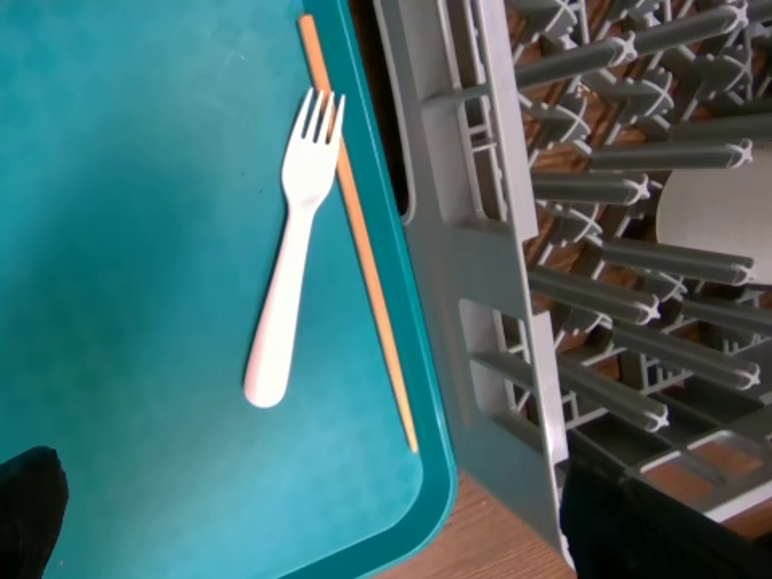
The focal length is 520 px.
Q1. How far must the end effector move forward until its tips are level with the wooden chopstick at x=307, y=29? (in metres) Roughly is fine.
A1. 0.20 metres

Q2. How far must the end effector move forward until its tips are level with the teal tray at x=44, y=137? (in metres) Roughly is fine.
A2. 0.16 metres

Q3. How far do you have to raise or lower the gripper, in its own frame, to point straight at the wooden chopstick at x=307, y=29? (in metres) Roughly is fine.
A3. 0.07 metres up

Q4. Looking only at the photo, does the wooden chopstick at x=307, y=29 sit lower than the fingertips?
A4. no

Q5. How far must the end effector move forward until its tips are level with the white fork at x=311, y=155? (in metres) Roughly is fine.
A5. 0.19 metres

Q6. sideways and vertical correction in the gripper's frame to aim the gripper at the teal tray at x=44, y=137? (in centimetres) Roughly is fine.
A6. 12 centimetres left; 3 centimetres up

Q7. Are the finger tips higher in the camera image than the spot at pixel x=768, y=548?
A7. yes

